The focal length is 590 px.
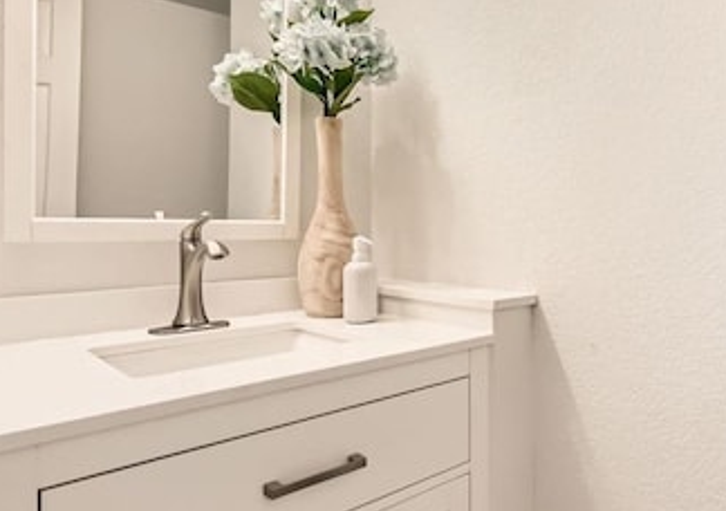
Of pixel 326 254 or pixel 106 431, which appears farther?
pixel 326 254

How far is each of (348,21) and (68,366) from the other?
0.85m

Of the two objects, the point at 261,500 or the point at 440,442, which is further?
the point at 440,442

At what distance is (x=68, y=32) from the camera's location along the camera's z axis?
116 cm

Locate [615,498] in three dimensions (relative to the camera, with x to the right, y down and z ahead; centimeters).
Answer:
(46, 44, 102)

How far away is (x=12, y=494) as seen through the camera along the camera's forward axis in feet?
2.14

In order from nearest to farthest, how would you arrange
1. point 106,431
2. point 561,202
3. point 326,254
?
point 106,431 → point 561,202 → point 326,254

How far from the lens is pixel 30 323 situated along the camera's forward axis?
1.12 meters

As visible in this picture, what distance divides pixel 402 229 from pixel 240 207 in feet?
1.24

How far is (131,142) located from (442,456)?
0.85 meters

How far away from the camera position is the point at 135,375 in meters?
1.10

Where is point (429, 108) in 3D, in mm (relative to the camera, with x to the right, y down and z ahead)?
(166, -346, 1369)

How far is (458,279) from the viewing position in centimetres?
130

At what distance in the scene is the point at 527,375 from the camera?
1.14 meters

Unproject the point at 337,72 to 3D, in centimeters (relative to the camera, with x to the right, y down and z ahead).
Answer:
(-4, -39, 128)

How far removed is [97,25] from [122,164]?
0.85 feet

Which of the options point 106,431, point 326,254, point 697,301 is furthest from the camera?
point 326,254

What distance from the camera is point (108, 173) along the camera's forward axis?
121 cm

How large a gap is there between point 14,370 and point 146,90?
1.96 feet

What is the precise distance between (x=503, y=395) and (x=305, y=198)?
68 cm

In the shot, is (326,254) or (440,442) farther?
(326,254)

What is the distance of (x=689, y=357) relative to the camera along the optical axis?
90 centimetres

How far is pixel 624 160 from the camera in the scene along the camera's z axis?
38.6 inches
